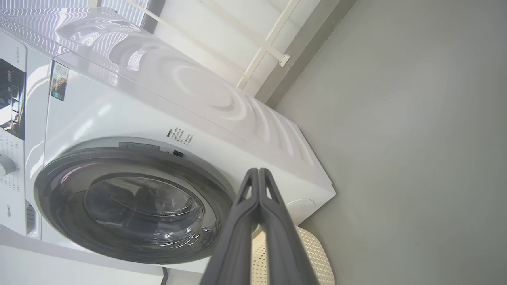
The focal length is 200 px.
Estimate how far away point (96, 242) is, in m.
0.575
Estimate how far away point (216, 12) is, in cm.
118.1
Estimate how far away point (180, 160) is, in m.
0.420
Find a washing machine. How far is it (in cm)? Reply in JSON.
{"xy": [134, 137], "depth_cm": 41.2}
